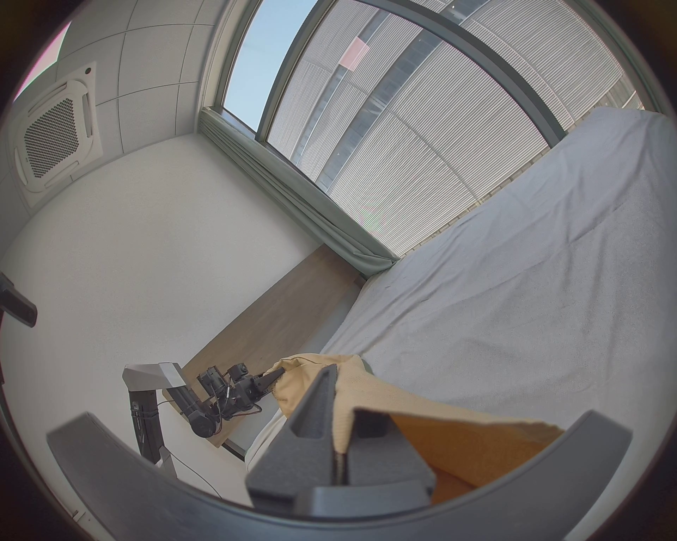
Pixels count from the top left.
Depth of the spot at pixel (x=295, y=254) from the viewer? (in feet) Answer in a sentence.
The depth is 4.5 feet.
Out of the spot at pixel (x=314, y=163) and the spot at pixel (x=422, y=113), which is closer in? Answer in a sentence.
The spot at pixel (x=422, y=113) is closest.
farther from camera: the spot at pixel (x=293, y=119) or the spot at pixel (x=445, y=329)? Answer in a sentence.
My answer is the spot at pixel (x=293, y=119).
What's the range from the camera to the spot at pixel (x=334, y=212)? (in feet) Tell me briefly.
Roughly 4.2 feet.
